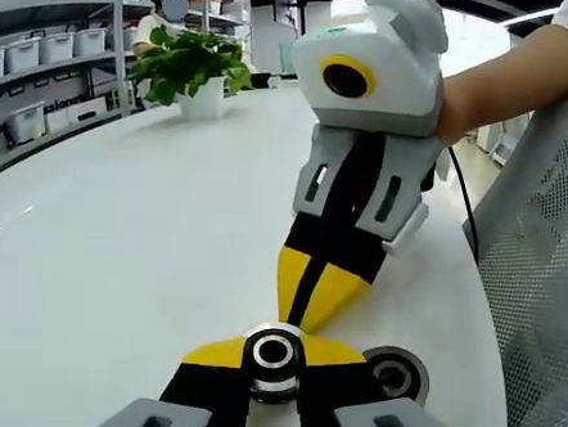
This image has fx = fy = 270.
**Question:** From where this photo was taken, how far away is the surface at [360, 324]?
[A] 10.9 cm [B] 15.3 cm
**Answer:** B

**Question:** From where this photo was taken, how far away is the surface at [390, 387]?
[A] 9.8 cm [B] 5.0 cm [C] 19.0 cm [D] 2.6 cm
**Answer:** A

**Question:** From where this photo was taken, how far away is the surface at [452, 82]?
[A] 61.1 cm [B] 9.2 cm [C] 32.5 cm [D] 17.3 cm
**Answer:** D

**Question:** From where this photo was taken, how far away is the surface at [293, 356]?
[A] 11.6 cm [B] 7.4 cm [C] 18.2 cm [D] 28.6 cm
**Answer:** A

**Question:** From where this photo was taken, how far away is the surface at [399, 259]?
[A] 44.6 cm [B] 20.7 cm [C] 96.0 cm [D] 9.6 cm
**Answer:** B

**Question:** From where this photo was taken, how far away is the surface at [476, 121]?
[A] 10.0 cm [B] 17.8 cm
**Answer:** B

